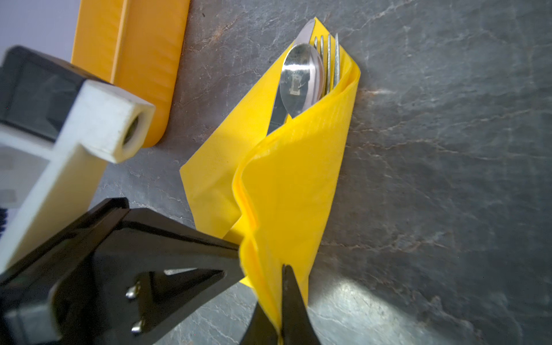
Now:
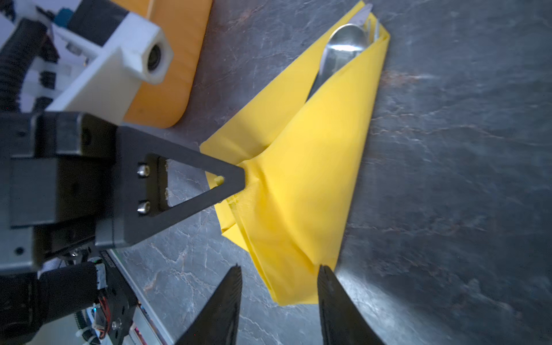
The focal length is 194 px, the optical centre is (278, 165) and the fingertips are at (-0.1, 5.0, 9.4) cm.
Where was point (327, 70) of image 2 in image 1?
[284, 90]
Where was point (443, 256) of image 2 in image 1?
[406, 273]
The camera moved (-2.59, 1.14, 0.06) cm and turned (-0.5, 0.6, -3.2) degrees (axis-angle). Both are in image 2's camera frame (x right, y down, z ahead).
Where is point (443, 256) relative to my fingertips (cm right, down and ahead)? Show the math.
Match in image 1: (406, 273)
Lens distortion: small
Corrected for the turn = (406, 273) rotated by (0.5, -0.6, 3.2) degrees = (396, 277)
Shift in x = 396 − 443 = -47 px
Pixels from centre = 396 − 278 = 118 px
Depth = (focal length × move right − pixels from centre × move ahead) / shift = (194 × (-2.59) − 118 × 0.06) / (-47) = (-502.46 − 7.08) / (-47) = -509.54 / (-47) = 10.8 cm
Right of the camera ≈ 9.1 cm
Down from the camera ≈ 4.7 cm
From the fingertips = (right, down, depth) − fingertips = (9.1, 4.7, 10.8) − (-0.1, 5.0, 9.4) = (9.2, -0.3, 1.4) cm
Between the fingers? no
